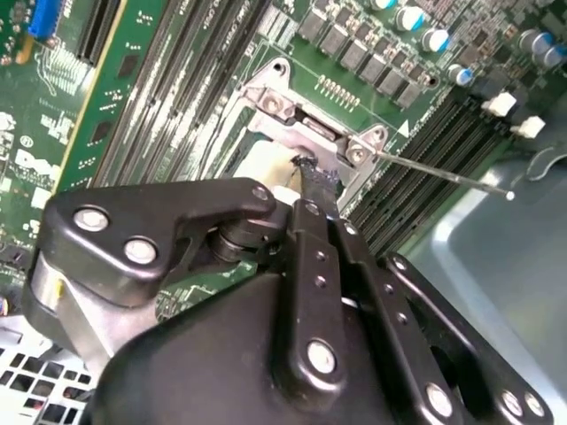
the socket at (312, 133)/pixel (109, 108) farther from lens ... the socket at (312, 133)
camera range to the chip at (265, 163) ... 165 millimetres
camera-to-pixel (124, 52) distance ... 123 millimetres
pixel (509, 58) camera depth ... 153 millimetres
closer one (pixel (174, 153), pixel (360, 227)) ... pixel (174, 153)
